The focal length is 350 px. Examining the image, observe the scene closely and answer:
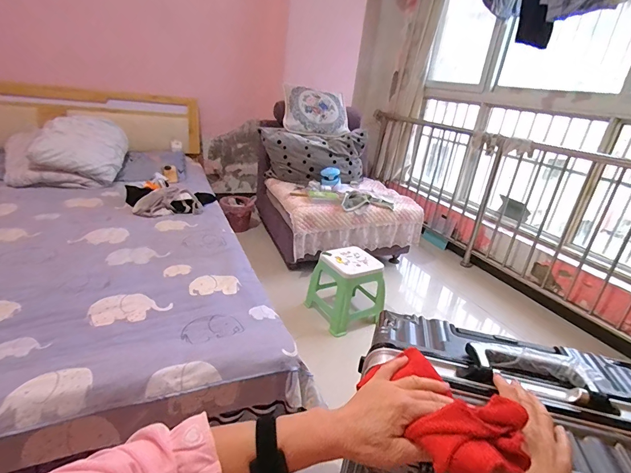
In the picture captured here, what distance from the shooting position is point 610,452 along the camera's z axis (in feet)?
1.369

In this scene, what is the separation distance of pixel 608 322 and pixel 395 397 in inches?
77.88

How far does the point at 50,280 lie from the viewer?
1.091m

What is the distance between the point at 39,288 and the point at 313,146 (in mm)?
1689

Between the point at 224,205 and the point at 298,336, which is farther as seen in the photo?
the point at 224,205

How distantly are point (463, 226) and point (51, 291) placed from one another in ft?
7.879

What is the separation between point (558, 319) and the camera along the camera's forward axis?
2.030 meters

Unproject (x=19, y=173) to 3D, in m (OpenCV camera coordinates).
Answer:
(-1.518, -0.322, 1.809)

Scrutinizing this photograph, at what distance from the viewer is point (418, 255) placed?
9.003ft

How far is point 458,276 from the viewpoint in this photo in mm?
2558

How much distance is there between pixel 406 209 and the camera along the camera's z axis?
2.139m

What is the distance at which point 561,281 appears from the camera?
1958 millimetres

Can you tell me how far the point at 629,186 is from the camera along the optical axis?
191.6cm

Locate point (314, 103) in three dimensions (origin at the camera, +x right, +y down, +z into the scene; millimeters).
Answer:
(-5, -920, 2400)

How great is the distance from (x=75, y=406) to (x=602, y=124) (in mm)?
2664

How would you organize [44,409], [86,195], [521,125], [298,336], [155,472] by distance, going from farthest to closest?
[521,125], [86,195], [298,336], [44,409], [155,472]

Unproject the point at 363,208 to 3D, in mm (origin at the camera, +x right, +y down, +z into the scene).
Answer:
(285, -169, 2060)

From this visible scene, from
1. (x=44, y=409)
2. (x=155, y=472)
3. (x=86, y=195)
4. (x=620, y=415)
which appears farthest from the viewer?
(x=86, y=195)

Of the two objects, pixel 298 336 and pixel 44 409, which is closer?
pixel 44 409

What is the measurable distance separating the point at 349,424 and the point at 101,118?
2785mm

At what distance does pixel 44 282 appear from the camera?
108.6 centimetres

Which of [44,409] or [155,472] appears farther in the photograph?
[44,409]

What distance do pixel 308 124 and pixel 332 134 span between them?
17.9 cm
